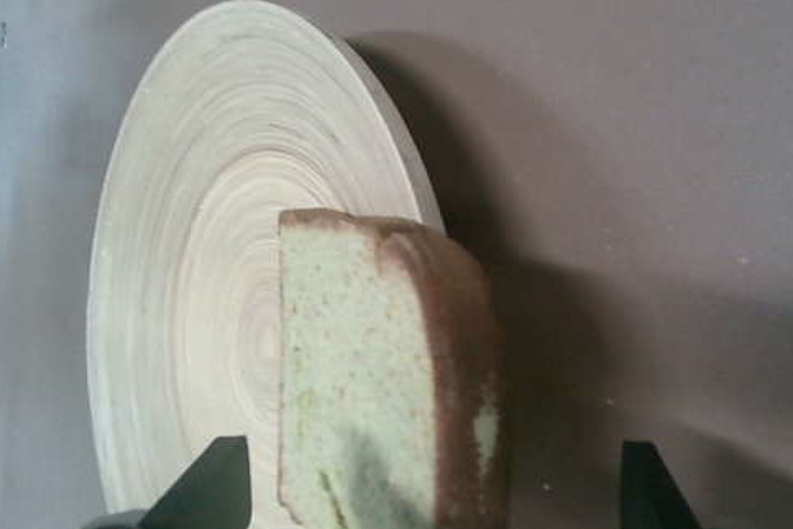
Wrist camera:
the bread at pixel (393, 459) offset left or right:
left by 13 millimeters
